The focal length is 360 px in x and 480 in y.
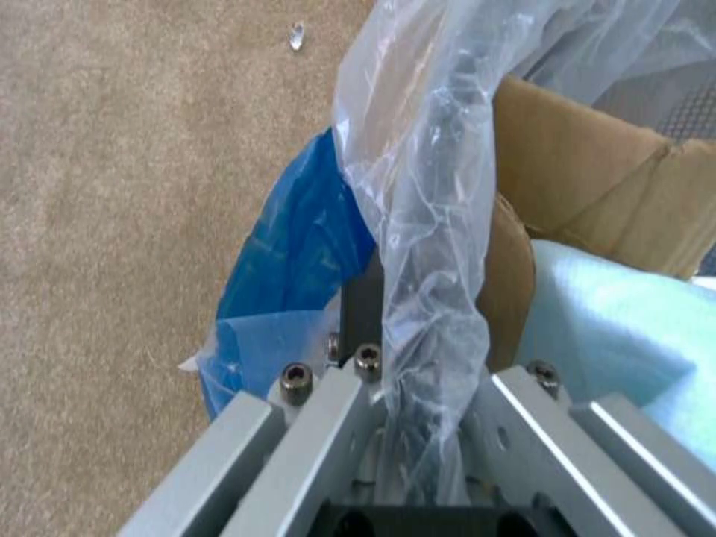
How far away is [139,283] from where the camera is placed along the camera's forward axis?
1.280 ft

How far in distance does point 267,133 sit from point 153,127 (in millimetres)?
139

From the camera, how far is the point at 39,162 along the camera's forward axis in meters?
0.41

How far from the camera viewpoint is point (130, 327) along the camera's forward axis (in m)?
0.38

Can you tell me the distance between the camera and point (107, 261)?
1.283 feet

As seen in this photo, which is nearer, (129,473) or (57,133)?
(129,473)

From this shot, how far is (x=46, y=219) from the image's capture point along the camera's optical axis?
1.292 ft

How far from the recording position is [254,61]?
0.51 meters

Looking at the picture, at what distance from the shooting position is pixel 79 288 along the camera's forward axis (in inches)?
14.89

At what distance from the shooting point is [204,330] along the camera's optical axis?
0.39 meters

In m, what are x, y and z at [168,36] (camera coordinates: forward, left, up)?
(0.496, 0.258, 0.242)

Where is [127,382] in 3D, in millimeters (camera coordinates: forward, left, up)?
(359, 228, -83)

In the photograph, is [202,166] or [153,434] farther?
[202,166]

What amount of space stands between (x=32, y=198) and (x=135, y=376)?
19.9 centimetres

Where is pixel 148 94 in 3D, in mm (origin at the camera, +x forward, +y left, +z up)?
(463, 266, 171)

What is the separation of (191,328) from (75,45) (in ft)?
1.10

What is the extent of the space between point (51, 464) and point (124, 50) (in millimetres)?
383

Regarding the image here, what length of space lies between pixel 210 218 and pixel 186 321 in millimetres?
95

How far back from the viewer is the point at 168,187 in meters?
0.43

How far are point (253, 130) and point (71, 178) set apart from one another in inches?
8.22

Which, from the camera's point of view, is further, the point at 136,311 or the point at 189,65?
the point at 189,65
